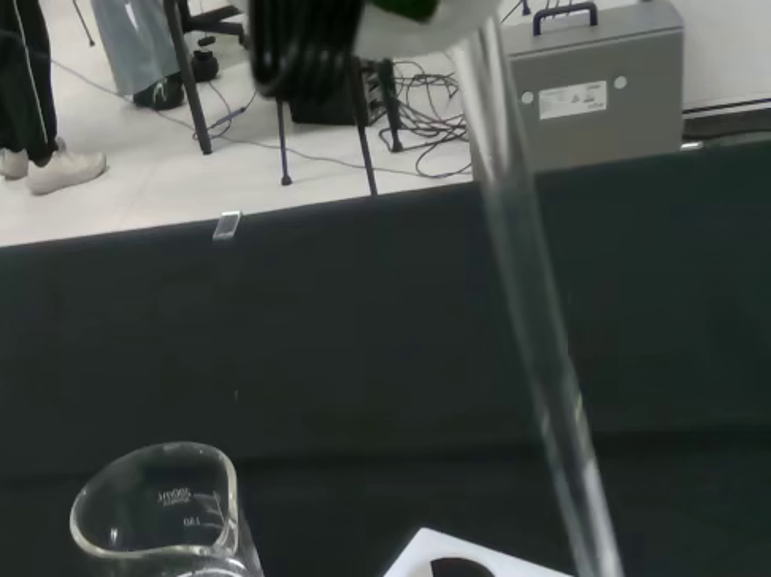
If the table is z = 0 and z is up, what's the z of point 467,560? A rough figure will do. 86 mm.
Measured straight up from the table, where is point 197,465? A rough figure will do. 89 mm.
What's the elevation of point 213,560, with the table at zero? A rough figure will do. 82 mm.
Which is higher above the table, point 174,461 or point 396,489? Point 174,461.
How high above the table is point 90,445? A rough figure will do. 0 mm.
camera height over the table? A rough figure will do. 331 mm.
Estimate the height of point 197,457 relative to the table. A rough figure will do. 93 mm.
